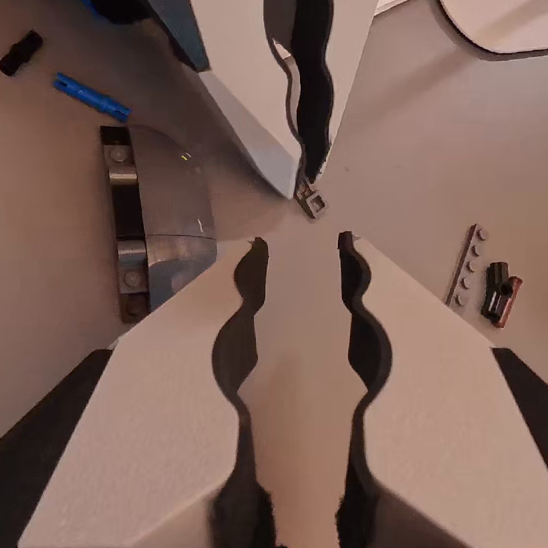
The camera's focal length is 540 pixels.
Q: What's the distance to the spot at [499, 106] from the camera position?
A: approximately 250 mm
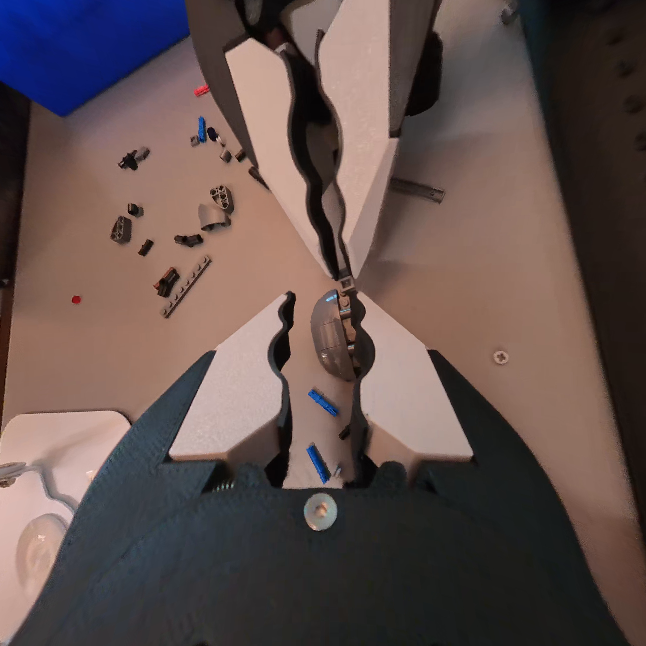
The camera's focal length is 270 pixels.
Q: What's the distance to the spot at [341, 485] from the camera position?
A: approximately 179 mm
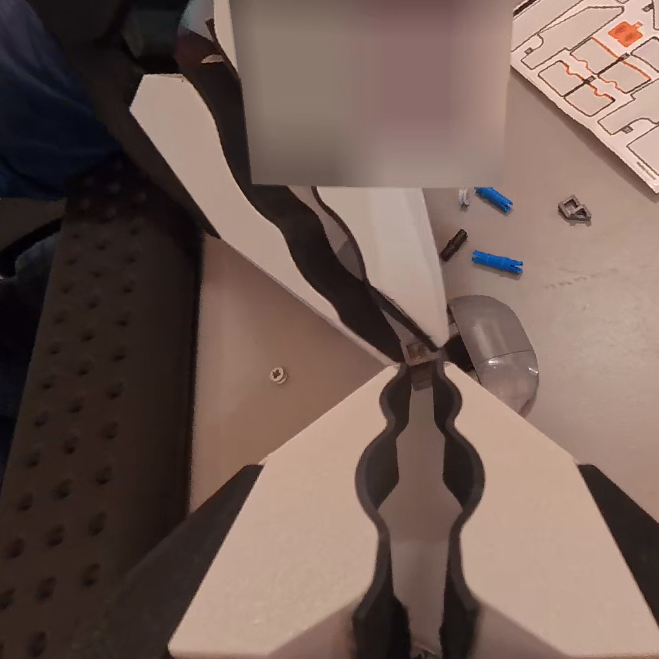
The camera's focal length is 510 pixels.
Q: What's the distance to the spot at [96, 388] from the camera position?
A: approximately 271 mm
